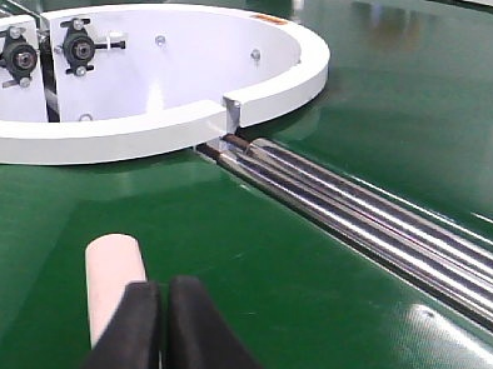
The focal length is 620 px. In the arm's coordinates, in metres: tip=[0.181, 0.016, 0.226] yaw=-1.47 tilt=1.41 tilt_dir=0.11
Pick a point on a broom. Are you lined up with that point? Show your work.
Broom: at (111, 272)
Where the gripper would land if lowered straight down: below the image
Offset right in the image ~ -0.033 m
Offset up in the image ~ 0.230 m
Image right, in the arm's axes = (cos(yaw), sin(yaw)) = (cos(-1.47), sin(-1.47)) = (0.101, -0.995)
Image up, in the arm's axes = (-sin(yaw), cos(yaw)) = (0.995, 0.101)
Move = offset right * image right + offset up * image up = -0.033 * (0.101, -0.995) + 0.230 * (0.995, 0.101) = (0.226, 0.056) m
Target = tip + move = (0.181, 0.016) + (0.226, 0.056) = (0.407, 0.072) m
Distance to move = sqrt(0.226**2 + 0.056**2) = 0.233 m
Lined up (within 0.02 m)? 0.233 >= 0.02, so no
